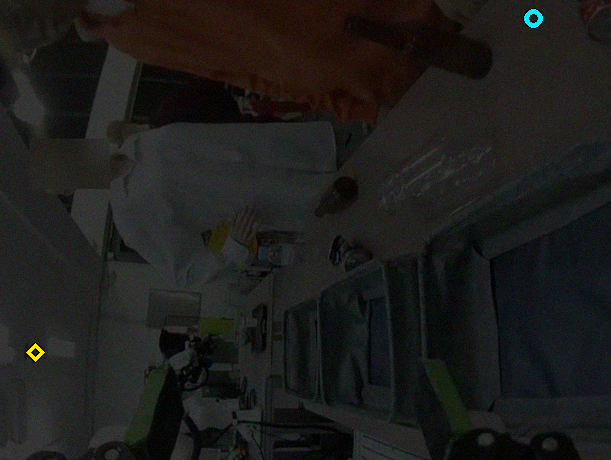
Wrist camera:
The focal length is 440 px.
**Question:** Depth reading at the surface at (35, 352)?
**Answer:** 340.0 centimeters

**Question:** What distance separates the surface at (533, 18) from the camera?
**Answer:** 43.3 centimeters

